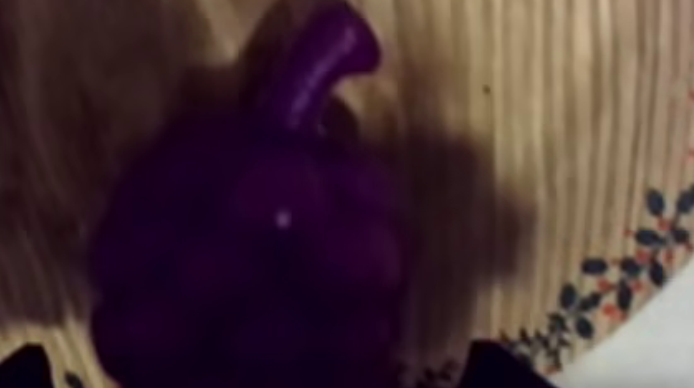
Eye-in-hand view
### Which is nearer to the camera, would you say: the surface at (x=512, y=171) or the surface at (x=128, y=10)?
the surface at (x=128, y=10)

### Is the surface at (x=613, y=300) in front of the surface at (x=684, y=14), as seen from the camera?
no

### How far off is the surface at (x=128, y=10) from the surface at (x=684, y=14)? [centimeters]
12.1 centimetres

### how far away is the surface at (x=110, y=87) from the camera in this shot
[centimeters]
13.0 centimetres

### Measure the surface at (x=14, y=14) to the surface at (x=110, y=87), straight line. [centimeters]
2.7 centimetres

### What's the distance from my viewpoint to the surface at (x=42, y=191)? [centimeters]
13.8 centimetres

